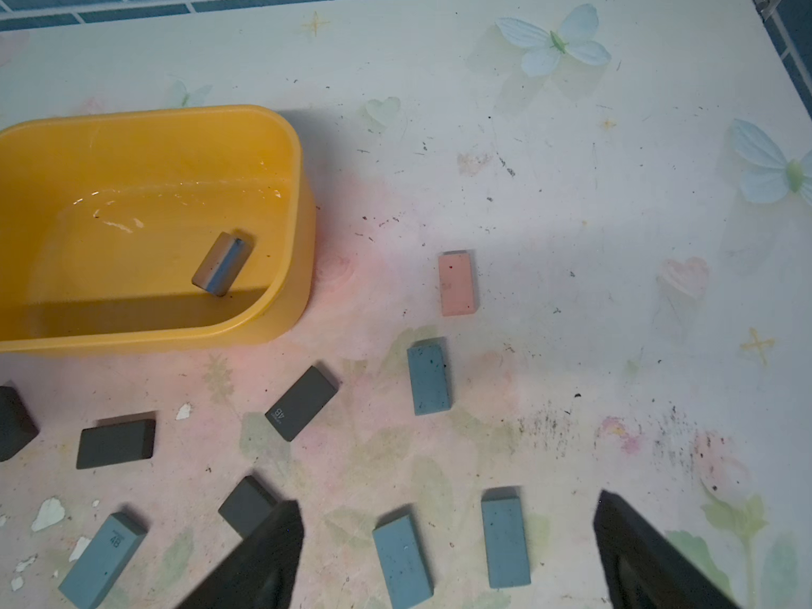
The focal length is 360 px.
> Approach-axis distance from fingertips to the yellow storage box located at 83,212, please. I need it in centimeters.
24.4
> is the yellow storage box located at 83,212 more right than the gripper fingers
No.
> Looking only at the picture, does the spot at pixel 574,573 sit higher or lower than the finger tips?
Lower.
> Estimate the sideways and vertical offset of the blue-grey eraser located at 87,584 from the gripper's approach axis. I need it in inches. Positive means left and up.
(+8.6, -6.0)
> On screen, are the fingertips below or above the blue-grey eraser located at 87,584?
Above.
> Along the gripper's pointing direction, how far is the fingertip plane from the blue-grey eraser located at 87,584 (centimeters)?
6.1
